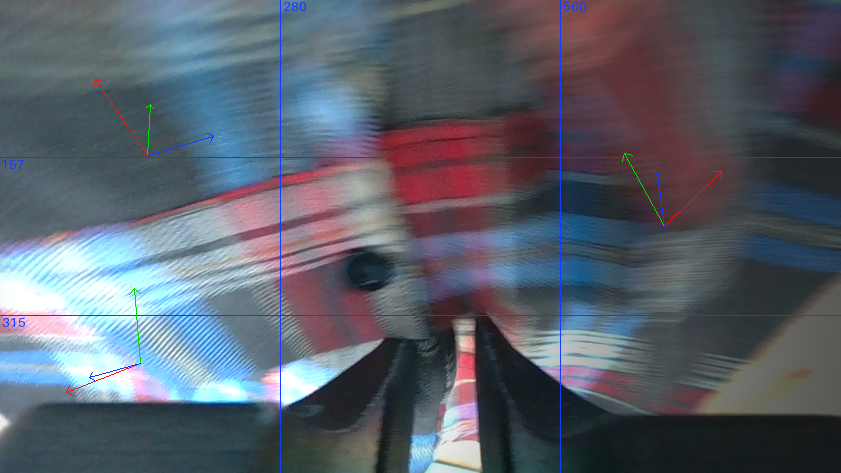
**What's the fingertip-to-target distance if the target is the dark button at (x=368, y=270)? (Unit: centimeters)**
About 3.8 cm

